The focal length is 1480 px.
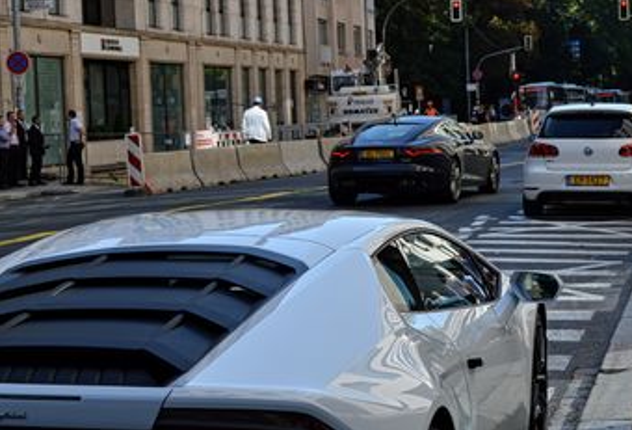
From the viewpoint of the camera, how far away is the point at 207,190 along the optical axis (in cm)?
3045

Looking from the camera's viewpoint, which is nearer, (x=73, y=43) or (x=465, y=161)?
(x=465, y=161)

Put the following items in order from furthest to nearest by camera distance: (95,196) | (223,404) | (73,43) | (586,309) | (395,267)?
(73,43), (95,196), (586,309), (395,267), (223,404)

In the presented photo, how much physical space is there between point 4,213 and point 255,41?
1399 inches

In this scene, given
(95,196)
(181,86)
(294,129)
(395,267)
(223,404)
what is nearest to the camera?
(223,404)

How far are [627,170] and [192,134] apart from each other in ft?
108

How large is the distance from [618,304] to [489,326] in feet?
21.9

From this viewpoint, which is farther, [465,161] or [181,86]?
[181,86]

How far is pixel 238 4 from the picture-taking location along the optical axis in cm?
5898

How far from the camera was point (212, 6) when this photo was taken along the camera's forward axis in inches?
2196

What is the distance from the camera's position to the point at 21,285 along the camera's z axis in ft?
14.4

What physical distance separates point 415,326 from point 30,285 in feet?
3.77

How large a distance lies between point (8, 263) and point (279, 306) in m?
1.20

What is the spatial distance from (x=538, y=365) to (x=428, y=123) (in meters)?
17.0

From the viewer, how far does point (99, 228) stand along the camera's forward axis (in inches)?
204

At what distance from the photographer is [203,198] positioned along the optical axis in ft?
85.4

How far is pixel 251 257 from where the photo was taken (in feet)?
14.3

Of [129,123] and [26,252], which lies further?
[129,123]

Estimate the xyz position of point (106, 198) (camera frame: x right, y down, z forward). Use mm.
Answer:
(-4198, -336, 29711)

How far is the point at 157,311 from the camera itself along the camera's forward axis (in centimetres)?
395

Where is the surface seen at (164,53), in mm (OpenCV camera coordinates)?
(-5129, -5474, 50113)

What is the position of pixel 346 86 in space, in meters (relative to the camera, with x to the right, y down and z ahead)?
(1.33, -5.58, 64.57)

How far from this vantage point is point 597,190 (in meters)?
19.6
